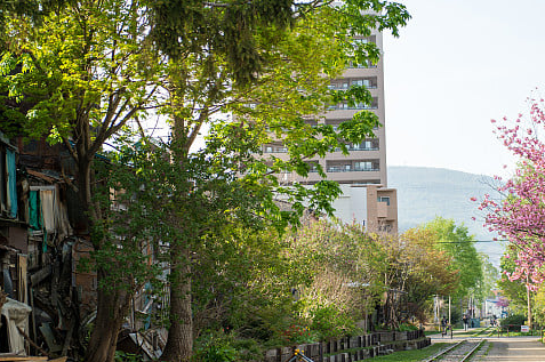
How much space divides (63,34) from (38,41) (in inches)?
19.0

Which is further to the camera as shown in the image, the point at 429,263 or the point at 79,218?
the point at 429,263

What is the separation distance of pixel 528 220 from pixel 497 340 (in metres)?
38.2

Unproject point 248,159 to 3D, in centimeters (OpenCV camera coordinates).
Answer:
(-53, -48, 1938)

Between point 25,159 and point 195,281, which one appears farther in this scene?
point 25,159

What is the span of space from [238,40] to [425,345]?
4742cm

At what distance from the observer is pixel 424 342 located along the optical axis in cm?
5564

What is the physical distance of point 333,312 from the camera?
38.5 m

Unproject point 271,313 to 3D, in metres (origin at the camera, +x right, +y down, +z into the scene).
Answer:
(-0.04, 4.40, 28.30)

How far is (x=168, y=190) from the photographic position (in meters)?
17.9

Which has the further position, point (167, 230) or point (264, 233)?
point (264, 233)

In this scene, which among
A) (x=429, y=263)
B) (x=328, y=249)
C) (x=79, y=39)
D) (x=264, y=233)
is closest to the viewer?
(x=79, y=39)

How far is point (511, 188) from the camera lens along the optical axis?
115 ft

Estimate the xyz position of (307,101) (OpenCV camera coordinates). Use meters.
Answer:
(0.79, -1.78, 19.14)

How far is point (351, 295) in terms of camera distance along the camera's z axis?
4301 cm

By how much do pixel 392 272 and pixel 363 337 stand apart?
1741 centimetres

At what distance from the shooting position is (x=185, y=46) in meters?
11.0

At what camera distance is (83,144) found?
18759 mm

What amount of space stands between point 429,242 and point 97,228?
188ft

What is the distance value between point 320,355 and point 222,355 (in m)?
11.6

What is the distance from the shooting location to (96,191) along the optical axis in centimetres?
1896

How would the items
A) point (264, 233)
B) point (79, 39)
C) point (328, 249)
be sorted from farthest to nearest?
point (328, 249) > point (264, 233) > point (79, 39)

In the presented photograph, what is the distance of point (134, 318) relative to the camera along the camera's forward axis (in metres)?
25.7
